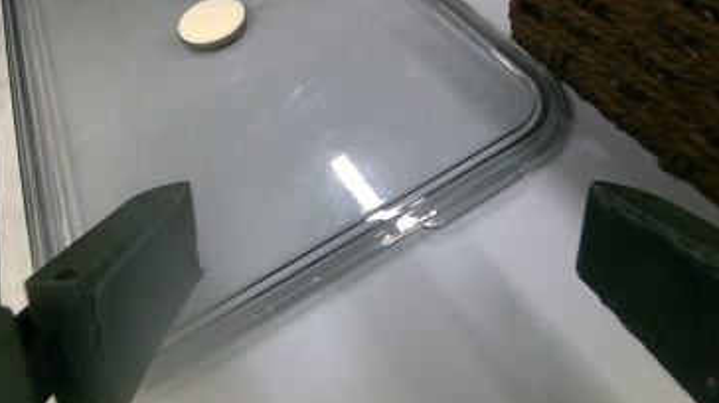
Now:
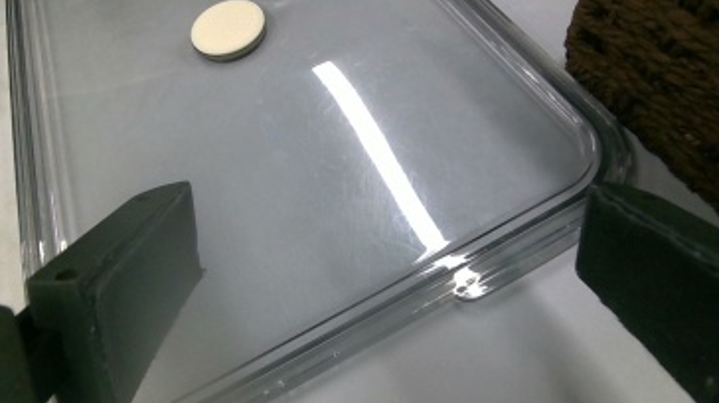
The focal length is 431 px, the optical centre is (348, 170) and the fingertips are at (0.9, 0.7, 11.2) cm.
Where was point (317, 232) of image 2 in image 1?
[297, 184]
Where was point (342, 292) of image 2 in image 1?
[321, 230]
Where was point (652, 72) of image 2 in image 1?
[577, 27]
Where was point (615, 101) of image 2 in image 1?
[552, 60]
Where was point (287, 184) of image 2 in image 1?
[269, 148]
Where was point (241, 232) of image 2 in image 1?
[230, 190]
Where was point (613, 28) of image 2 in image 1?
out of view
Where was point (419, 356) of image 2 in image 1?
[391, 277]
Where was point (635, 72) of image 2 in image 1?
[564, 30]
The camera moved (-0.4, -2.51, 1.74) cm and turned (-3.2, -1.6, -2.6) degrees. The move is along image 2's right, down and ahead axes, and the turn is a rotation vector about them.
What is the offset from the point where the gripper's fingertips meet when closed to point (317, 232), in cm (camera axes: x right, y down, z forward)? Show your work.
Match in image 1: (297, 184)
Lens distortion: small
With the camera's turn undone = (297, 184) rotated by (3.2, 1.6, 2.6) degrees = (309, 158)
Parallax in y = 158 - 232 = -74 px
Pixels from centre = 158 - 170 = -12 px
Depth = (focal length * move down - pixels from centre * move ahead) / parallax = (431 * (-2.51) - (-12) * 1.74) / (-74) = (-1081.81 - (-20.88)) / (-74) = -1060.93 / (-74) = 14.3 cm
Right of the camera = (x - centre x) * depth / focal length = (317 - 348) * 14.3 / 431 = -1.0 cm
Down from the camera = (y - centre y) * depth / focal length = (232 - 170) * 14.3 / 431 = 2.1 cm
Offset = (right, down, depth) - fingertips = (-1.0, 2.1, 14.3) - (0.9, 0.7, 11.2) = (-1.9, 1.4, 3.1) cm
Would closing now pinch that exact spot? no
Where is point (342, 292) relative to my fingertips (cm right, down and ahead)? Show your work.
Match in image 1: (321, 230)
Lens distortion: small
With the camera's turn undone = (321, 230) rotated by (3.2, 1.6, 2.6) degrees = (331, 205)
Parallax in y = 205 - 292 = -87 px
Pixels from centre = 205 - 170 = 35 px
Depth = (focal length * move down - pixels from centre * move ahead) / parallax = (431 * (-2.51) - 35 * 1.74) / (-87) = (-1081.81 - 60.9) / (-87) = -1142.71 / (-87) = 13.1 cm
Right of the camera = (x - centre x) * depth / focal length = (342 - 348) * 13.1 / 431 = -0.2 cm
Down from the camera = (y - centre y) * depth / focal length = (292 - 170) * 13.1 / 431 = 3.7 cm
Offset = (right, down, depth) - fingertips = (-0.2, 3.7, 13.1) - (0.9, 0.7, 11.2) = (-1.1, 3.0, 1.9) cm
Would closing now pinch that exact spot? no
